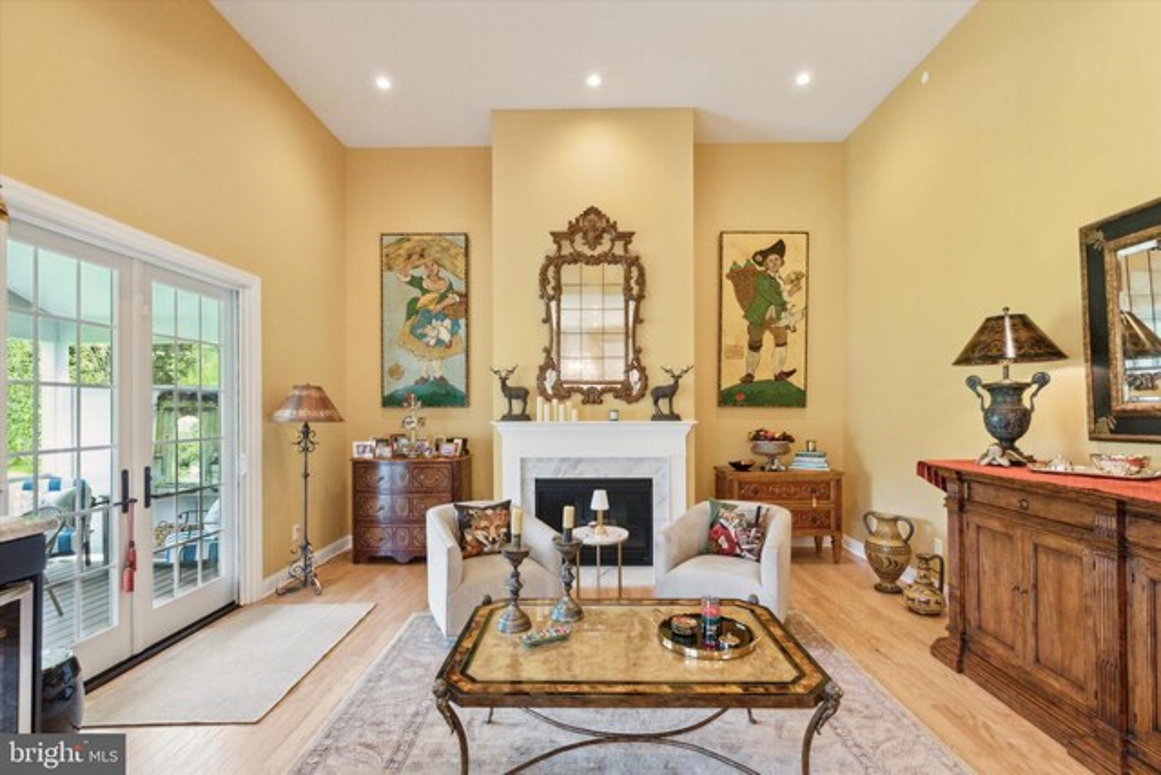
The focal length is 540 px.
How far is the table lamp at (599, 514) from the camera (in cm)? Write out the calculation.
Edge pixels: (600, 488), (600, 535)
Physical span ~ 28.9 cm
Span in the image = 535 - 488 = 47 px
Distance from the camera = focal length * physical span / span in the image = 540 * 28.9 / 47 = 332.0 cm
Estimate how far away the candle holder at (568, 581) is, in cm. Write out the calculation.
Edge pixels: (571, 541), (566, 624)
Physical span ~ 37.8 cm
Span in the image = sqrt((571 - 566)**2 + (624 - 541)**2) = 83 px
Distance from the camera = focal length * physical span / span in the image = 540 * 37.8 / 83 = 245.9 cm
